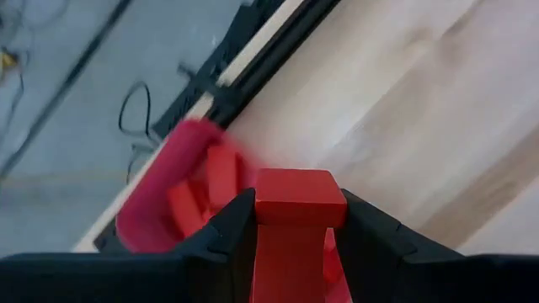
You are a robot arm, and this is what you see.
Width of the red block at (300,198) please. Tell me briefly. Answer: The estimated width of the red block at (300,198) is 0.029 m.
